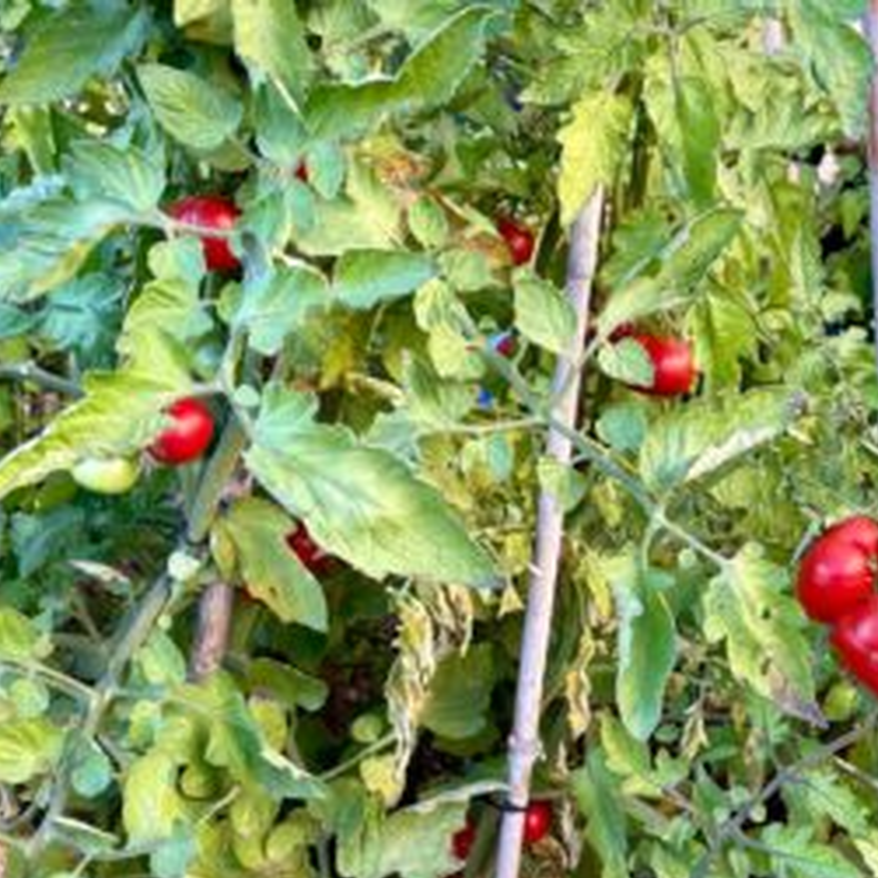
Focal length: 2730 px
Operator: Find the distance between the green leaf seen at (358, 498) and the camera. Say it as you would aloud.
Robot: One hundred forty-nine centimetres
Operator: Tell me if the green leaf seen at (358, 498) is wider than 10 centimetres.
Robot: No
Operator: Please tell me how long the green leaf seen at (358, 498) is. Say it as you would aloud.
Robot: Sixteen centimetres
